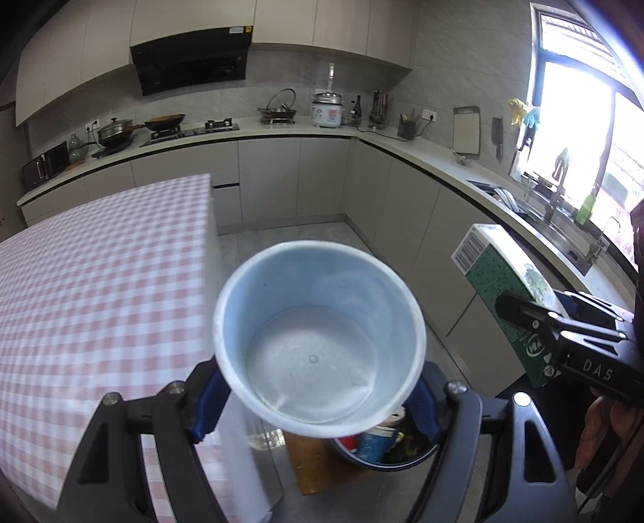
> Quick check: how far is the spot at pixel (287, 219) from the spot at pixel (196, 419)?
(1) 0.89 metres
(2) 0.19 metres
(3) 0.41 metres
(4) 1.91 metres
(4)
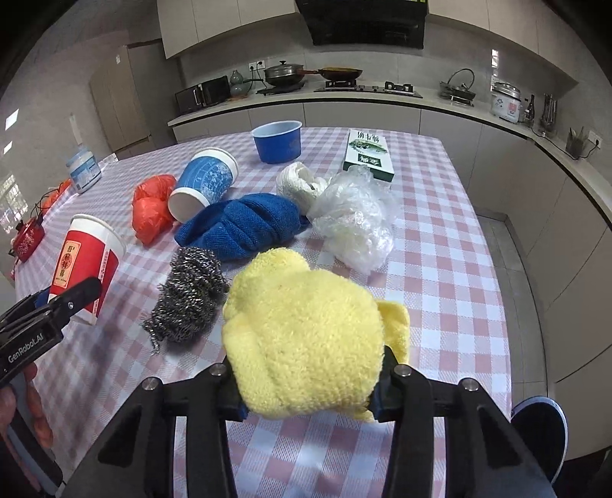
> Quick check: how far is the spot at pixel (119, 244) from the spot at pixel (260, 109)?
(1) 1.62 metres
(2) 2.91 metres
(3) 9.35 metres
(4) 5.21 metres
(1)
